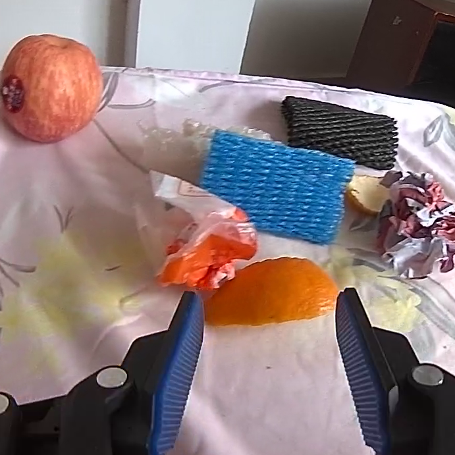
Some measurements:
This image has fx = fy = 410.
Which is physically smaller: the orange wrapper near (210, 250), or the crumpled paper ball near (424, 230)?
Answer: The orange wrapper
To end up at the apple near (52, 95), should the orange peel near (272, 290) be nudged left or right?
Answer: Left
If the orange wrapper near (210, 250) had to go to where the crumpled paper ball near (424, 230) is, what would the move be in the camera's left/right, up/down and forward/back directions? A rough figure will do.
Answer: Right 13 centimetres / up 0 centimetres / forward 7 centimetres
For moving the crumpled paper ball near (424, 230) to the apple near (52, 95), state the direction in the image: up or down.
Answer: Up
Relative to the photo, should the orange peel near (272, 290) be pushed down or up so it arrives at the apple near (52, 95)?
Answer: Up
